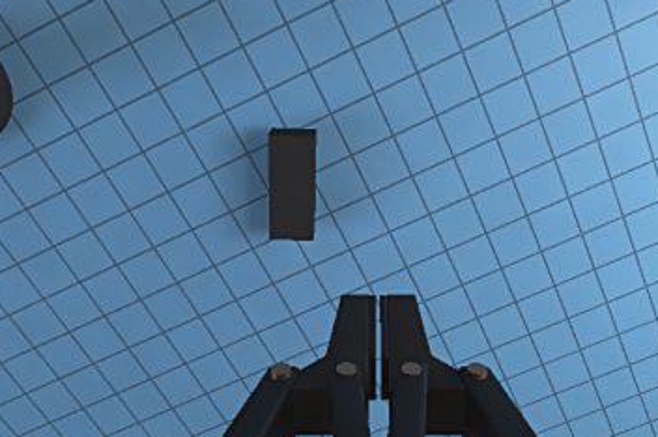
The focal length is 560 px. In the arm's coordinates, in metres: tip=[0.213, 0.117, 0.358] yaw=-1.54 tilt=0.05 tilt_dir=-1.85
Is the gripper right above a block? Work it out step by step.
Block: at (292, 183)
Spot straight below the gripper: (361, 131)
Error right in the picture: about -0.052 m
Error up in the picture: about -0.033 m
Picture right, in the arm's axes = (cos(yaw), sin(yaw)) = (cos(-1.54), sin(-1.54)) = (0.031, -1.000)
Picture up, in the arm's axes = (-sin(yaw), cos(yaw)) = (1.000, 0.031)
Move = error right * picture right + error up * picture up = -0.052 * (0.031, -1.000) + (-0.033) * (1.000, 0.031) = (-0.035, 0.051) m
Target = tip + move = (0.213, 0.117) + (-0.035, 0.051) = (0.178, 0.168) m
Distance to move = sqrt((-0.035)^2 + 0.051^2) = 0.062 m
Lined up (within 0.02 m)? 0.062 >= 0.02, so no
